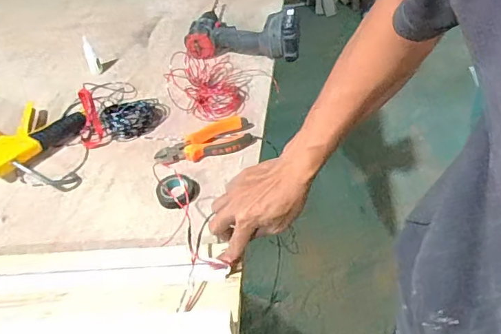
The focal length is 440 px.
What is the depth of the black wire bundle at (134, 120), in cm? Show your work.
Endpoints: (101, 122), (168, 110)
Actual span ≈ 12.0 cm
Apparent span = √((168 − 101)² + (122 − 110)²) = 68 px
Depth = focal length × actual span ÷ apparent span = 440 × 12.0 ÷ 68 = 77.6 cm
